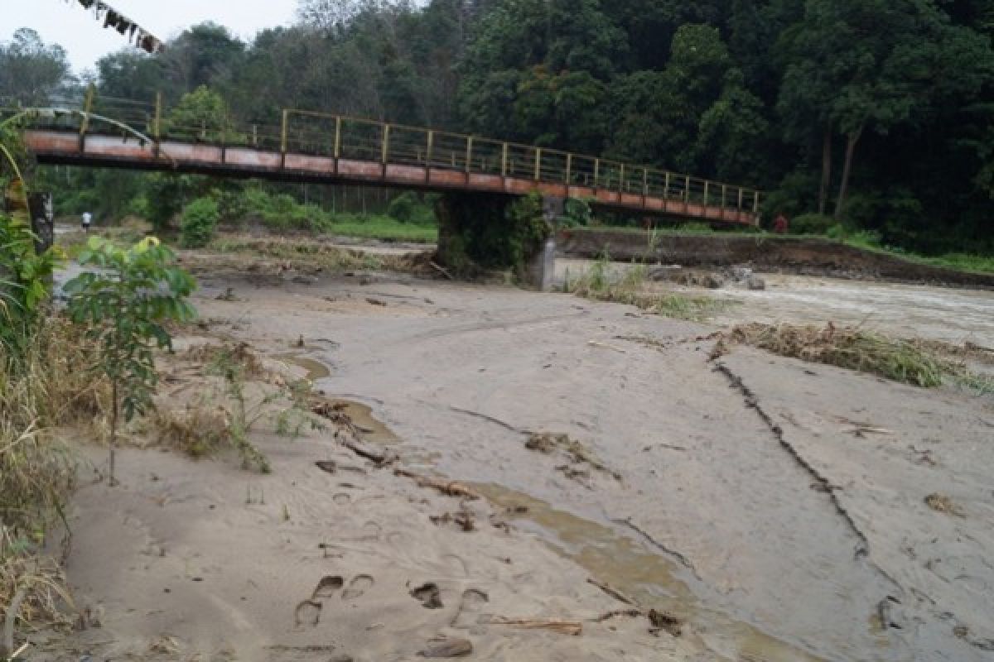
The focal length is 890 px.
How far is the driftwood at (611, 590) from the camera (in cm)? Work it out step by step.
Endpoints: (589, 578), (635, 606)
Physical span ≈ 30.5 cm
Apparent span = sqrt((635 - 589)^2 + (606 - 578)^2) = 54 px
Distance = focal length * physical span / apparent span = 890 * 30.5 / 54 = 502.7 cm
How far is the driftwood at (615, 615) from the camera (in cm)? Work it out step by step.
Endpoints: (591, 619), (643, 611)
Physical span ≈ 28.0 cm
Apparent span = sqrt((643 - 591)^2 + (619 - 611)^2) = 53 px
Distance = focal length * physical span / apparent span = 890 * 28.0 / 53 = 470.2 cm
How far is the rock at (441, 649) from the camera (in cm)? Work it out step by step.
Endpoints: (417, 652), (473, 649)
Physical span ≈ 25.6 cm
Apparent span = sqrt((473 - 417)^2 + (652 - 649)^2) = 56 px
Distance = focal length * physical span / apparent span = 890 * 25.6 / 56 = 406.9 cm
